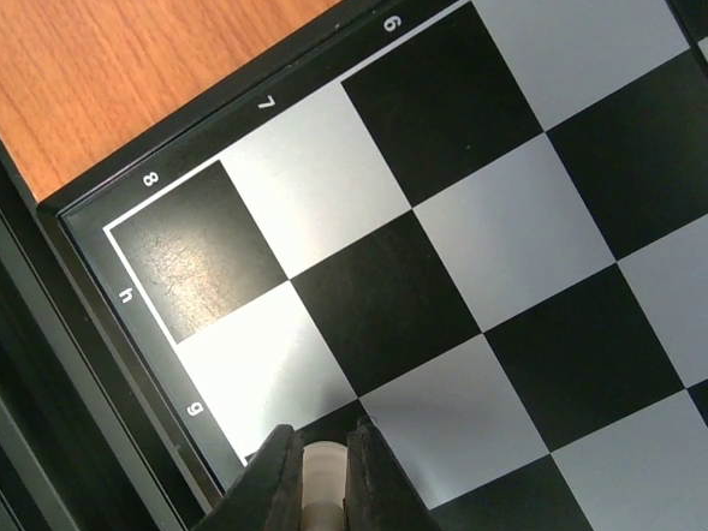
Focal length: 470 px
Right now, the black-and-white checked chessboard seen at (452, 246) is five centimetres from the gripper tips.
